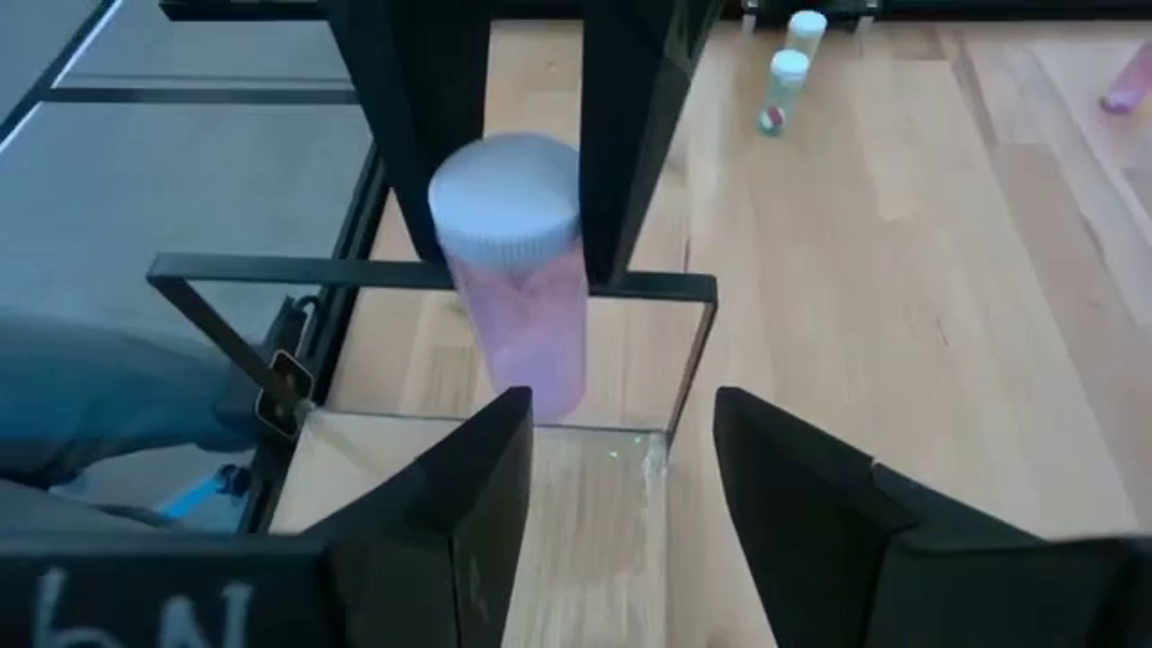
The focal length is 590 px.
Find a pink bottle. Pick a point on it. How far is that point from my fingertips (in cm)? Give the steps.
Where the fingertips would meet: pixel (628, 420), depth ≈ 10.9 cm
Pink bottle: pixel (506, 182), depth ≈ 9.5 cm
Ahead = object depth − fingertip depth = 9.5 − 10.9 = -1.4 cm
Right of the fingertips ≈ -2.1 cm
Down from the fingertips ≈ -4.1 cm
Straight-line distance = √(ahead² + right² + down²) = √((-1.4)² + (-2.1)² + (-4.1)²) = 4.8 cm
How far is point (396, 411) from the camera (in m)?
0.37
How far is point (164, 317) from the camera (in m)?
1.33
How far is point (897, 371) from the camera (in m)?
0.37
